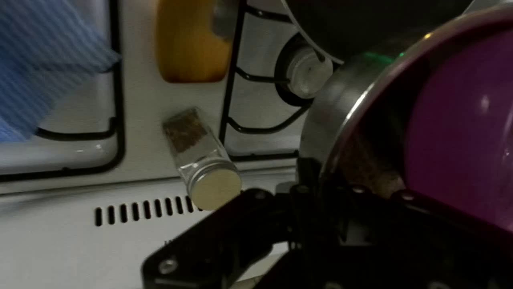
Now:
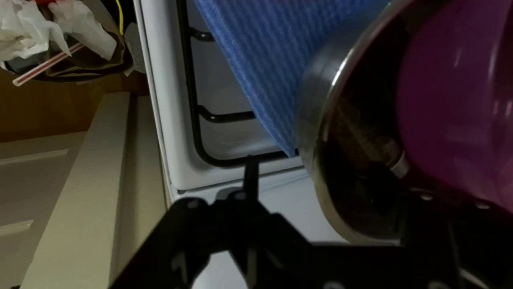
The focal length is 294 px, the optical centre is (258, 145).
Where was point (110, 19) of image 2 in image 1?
out of view
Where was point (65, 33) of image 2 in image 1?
out of view
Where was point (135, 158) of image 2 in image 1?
out of view
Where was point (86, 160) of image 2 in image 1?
out of view
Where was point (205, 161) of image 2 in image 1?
out of view
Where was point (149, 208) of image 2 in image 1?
out of view
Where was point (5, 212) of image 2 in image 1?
out of view
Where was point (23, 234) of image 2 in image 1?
out of view
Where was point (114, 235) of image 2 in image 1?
out of view
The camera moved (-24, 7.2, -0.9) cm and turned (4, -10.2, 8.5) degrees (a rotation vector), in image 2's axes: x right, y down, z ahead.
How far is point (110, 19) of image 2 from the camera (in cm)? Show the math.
Match in image 1: out of view, so can't triangulate
Estimated depth ≈ 42.0 cm
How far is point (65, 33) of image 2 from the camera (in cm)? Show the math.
Match in image 1: out of view, so can't triangulate
Estimated depth ≈ 41.3 cm
